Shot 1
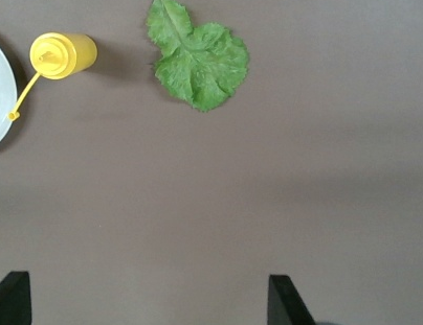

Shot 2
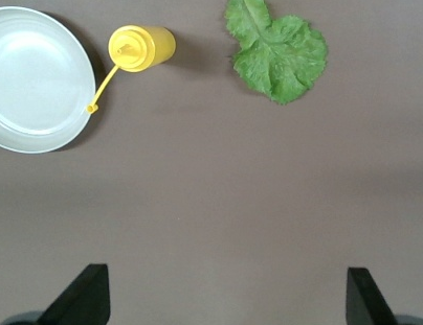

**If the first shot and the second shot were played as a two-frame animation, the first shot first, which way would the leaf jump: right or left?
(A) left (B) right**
(B)

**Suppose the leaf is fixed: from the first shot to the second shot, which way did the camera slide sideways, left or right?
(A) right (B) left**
(B)

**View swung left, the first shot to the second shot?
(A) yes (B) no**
(A)

